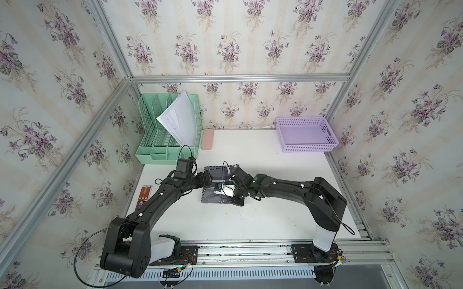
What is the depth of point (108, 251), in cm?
41.1
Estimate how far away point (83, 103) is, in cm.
68.4
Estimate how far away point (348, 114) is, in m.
1.028
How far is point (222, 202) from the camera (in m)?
0.863
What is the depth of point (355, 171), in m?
0.969
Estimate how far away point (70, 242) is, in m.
0.626
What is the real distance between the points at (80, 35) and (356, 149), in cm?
135.7
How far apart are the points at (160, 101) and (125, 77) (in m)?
0.215
